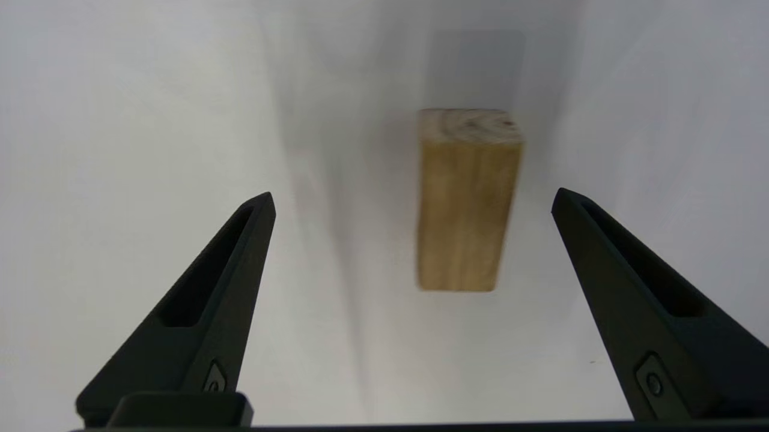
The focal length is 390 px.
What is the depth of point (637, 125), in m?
0.134
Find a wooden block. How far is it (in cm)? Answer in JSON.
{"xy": [471, 140], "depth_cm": 10.8}
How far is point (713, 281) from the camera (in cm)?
17.4
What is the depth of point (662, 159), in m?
0.141
